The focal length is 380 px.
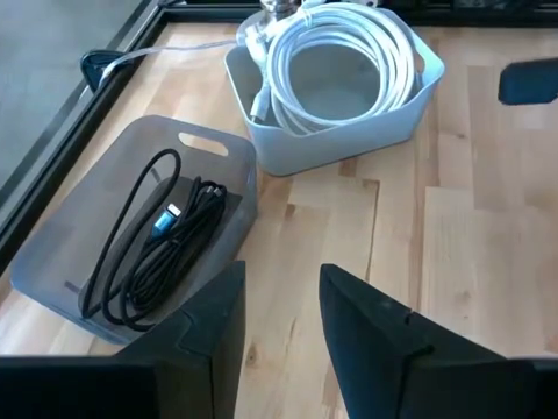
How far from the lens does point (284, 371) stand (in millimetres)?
299

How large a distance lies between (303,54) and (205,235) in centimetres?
24.2

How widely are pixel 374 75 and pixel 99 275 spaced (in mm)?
389

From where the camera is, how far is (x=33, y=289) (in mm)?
280

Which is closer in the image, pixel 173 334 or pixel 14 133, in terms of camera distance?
pixel 173 334

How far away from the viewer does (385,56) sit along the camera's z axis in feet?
1.36

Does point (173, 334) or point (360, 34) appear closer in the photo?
point (173, 334)

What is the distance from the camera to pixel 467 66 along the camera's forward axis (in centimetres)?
48.9

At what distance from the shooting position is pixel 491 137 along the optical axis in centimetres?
41.8

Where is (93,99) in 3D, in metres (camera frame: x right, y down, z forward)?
(-0.258, -0.153, 0.503)

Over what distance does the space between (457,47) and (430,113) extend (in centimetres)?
13.6

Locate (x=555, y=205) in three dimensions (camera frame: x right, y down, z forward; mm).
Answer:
(253, -4, 365)

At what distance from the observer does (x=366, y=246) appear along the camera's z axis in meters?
0.36

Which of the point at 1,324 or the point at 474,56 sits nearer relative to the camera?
the point at 1,324

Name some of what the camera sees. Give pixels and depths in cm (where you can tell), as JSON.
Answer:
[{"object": "coiled white cable", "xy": [336, 48]}, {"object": "grey bin", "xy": [101, 250], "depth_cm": 36.6}, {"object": "white bin", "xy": [338, 112]}]

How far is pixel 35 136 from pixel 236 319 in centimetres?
222.4

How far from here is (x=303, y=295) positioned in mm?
335

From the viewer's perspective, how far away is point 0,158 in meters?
1.80
